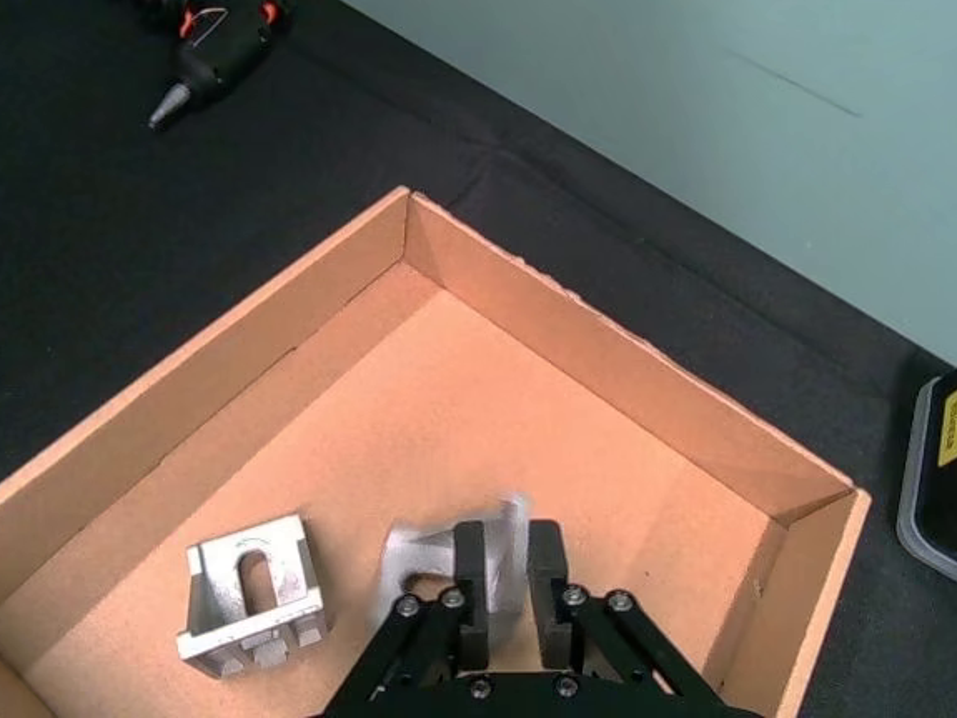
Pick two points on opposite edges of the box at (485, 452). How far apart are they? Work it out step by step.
True span ≈ 23.7 cm
Opposite edges: (40, 454), (807, 452)
Span in pixels = √((807 − 40)² + (454 − 452)²) = 767 px
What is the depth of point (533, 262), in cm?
30.5
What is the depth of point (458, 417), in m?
0.249
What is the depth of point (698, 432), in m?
0.243
